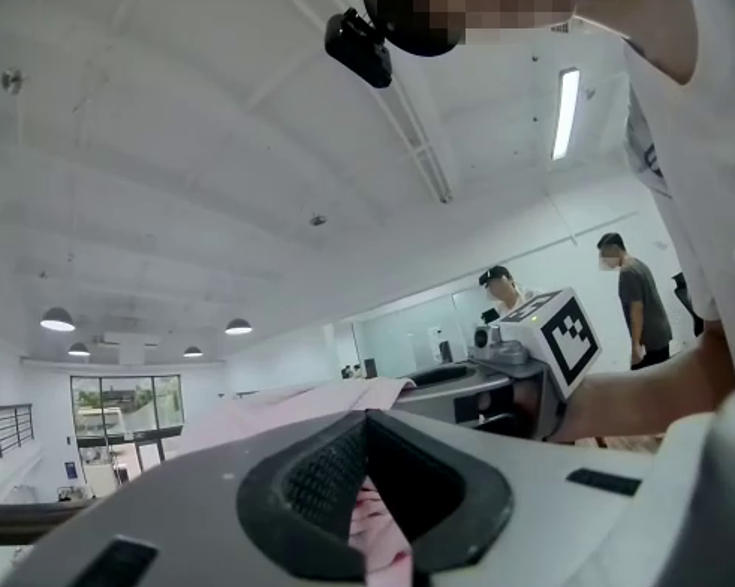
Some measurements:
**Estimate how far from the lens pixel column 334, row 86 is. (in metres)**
1.67 metres

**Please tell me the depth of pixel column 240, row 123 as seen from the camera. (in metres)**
1.77 metres

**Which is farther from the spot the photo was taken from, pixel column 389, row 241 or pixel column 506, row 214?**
pixel column 389, row 241

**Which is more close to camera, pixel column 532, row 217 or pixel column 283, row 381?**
pixel column 532, row 217

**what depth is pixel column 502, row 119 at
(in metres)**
2.14 metres

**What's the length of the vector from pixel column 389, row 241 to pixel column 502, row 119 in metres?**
2.36 metres

